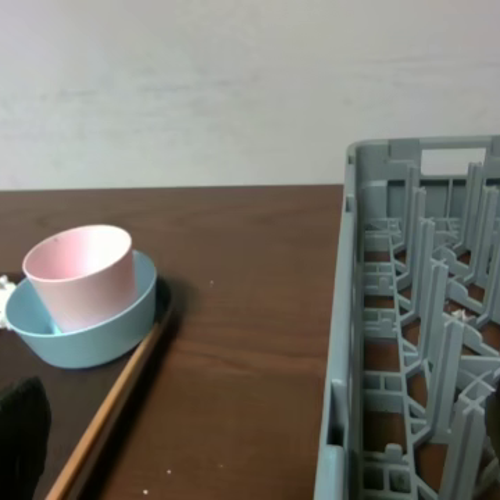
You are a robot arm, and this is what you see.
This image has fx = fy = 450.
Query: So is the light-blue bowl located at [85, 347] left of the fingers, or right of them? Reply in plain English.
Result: To center on the light-blue bowl located at [85, 347], the arm must translate left.
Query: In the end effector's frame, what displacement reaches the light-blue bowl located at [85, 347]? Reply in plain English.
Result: The hand-frame displacement from the fingertips to the light-blue bowl located at [85, 347] is 12.7cm to the left, 12.7cm down and 19.0cm forward.
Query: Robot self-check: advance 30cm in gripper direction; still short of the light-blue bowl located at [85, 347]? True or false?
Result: false
